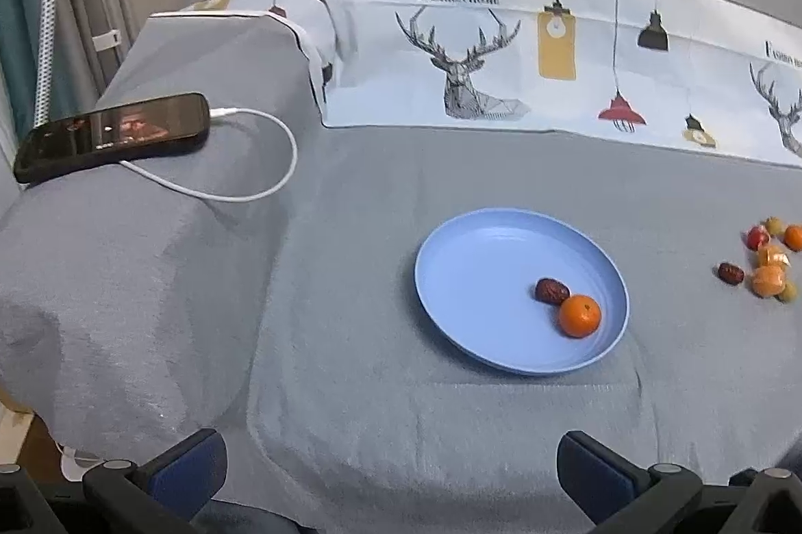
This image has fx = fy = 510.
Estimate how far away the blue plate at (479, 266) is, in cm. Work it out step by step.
Actual size ≈ 20.2 cm
Opposite edges: (414, 265), (628, 318)
Apparent size = √((628 - 414)² + (318 - 265)²) = 220 px
Depth = focal length × actual size / apparent size = 510 × 20.2 / 220 = 46.8 cm
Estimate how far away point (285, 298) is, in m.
0.460
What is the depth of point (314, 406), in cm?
39.3
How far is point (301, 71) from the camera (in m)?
0.556
